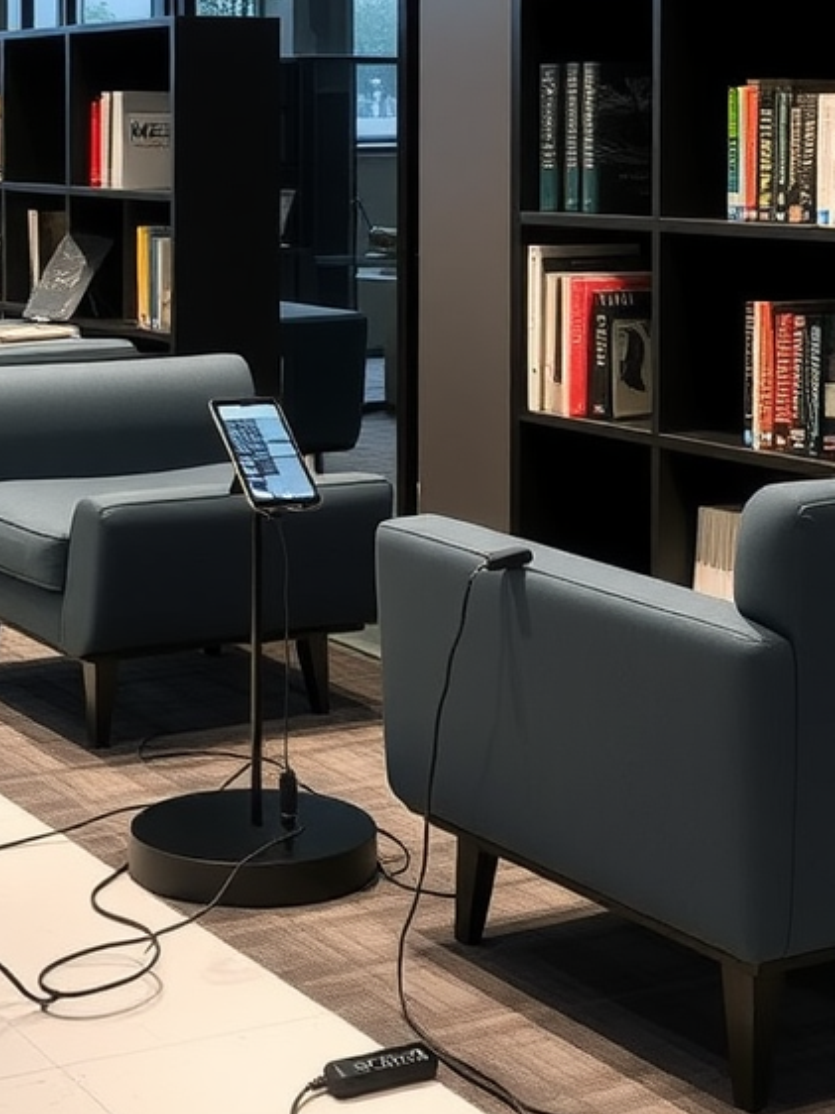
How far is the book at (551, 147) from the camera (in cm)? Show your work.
Endpoints: (550, 64), (549, 211)
Actual span ≈ 31.2 cm
Apparent span = sqrt((550 - 549)^2 + (211 - 64)^2) = 147 px
Focal length ≈ 2270 px
Depth = focal length * actual span / apparent span = 2270 * 31.2 / 147 = 481.8 cm
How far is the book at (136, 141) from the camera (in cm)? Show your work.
Endpoints: (136, 91), (136, 192)
Actual span ≈ 30.5 cm
Apparent span = 192 - 91 = 101 px
Depth = focal length * actual span / apparent span = 2270 * 30.5 / 101 = 685.5 cm
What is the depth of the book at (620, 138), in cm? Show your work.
Endpoints: (616, 64), (615, 214)
Actual span ≈ 30.9 cm
Apparent span = sqrt((616 - 615)^2 + (214 - 64)^2) = 150 px
Depth = focal length * actual span / apparent span = 2270 * 30.9 / 150 = 467.6 cm
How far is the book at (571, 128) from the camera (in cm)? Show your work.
Endpoints: (572, 63), (571, 211)
Actual span ≈ 31.0 cm
Apparent span = sqrt((572 - 571)^2 + (211 - 63)^2) = 148 px
Depth = focal length * actual span / apparent span = 2270 * 31.0 / 148 = 475.5 cm
